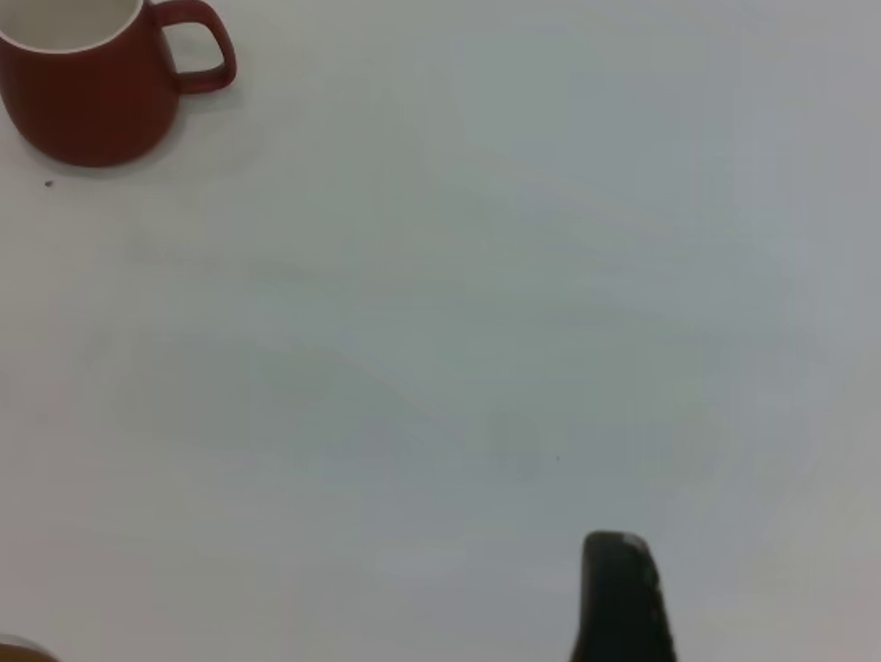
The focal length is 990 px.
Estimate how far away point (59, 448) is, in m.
0.48
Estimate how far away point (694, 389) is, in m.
0.53
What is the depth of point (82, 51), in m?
0.49
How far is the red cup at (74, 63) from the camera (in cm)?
54.7
